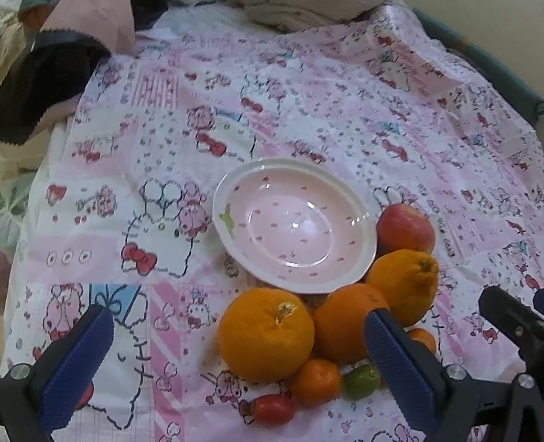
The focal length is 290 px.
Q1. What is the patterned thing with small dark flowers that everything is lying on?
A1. A floral-print cloth

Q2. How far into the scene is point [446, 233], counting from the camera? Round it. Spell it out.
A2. Forty centimetres

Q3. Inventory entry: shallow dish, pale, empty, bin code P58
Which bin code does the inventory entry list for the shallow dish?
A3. The bin code listed for the shallow dish is P58.

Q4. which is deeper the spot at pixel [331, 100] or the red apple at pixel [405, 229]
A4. The spot at pixel [331, 100]

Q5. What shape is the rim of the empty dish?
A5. Round

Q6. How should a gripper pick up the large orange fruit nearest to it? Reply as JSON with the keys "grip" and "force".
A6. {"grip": "close the fingers evenly on opposite sides", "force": "gentle"}

